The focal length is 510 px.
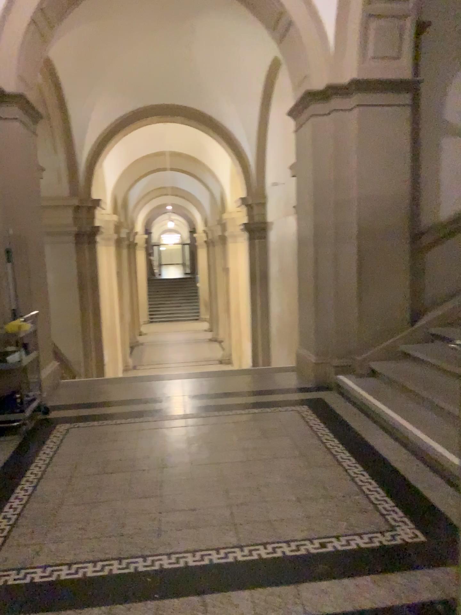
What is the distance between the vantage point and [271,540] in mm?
2545

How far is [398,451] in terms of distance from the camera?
3.61 m

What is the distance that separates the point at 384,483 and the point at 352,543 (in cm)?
73

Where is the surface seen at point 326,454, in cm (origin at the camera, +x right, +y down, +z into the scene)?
(68, 106, 360)

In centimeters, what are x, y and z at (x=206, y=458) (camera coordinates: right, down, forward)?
(-18, 108, 358)

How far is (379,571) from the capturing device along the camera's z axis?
2293 mm

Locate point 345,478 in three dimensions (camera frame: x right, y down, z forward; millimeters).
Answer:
(725, 1094, 3213)

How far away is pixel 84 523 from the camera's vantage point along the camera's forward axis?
277cm

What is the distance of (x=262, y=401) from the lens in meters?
4.90

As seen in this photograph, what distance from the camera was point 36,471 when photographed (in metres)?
3.47

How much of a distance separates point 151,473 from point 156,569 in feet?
3.43

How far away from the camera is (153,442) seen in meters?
3.93

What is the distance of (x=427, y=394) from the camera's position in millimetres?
4125

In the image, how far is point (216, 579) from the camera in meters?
2.26

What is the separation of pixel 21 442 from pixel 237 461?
5.79ft
